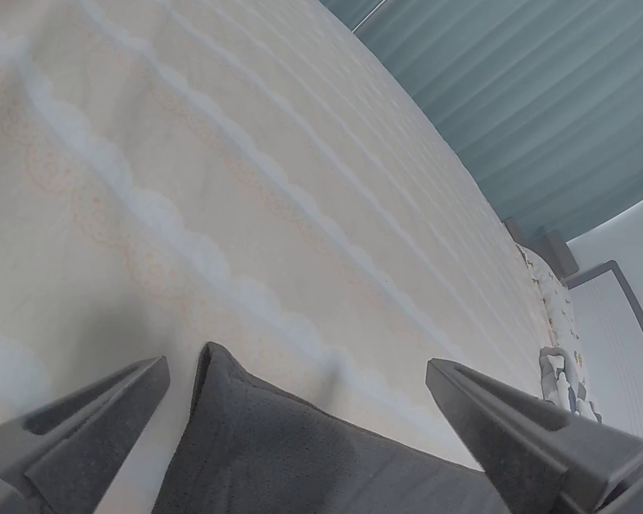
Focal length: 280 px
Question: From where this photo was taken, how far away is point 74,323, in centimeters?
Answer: 7 cm

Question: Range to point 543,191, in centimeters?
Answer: 136 cm

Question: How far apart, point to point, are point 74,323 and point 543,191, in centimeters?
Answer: 190 cm

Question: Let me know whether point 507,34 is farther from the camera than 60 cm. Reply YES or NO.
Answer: YES

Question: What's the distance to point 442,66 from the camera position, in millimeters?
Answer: 1045 mm

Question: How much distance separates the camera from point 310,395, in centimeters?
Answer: 12 cm

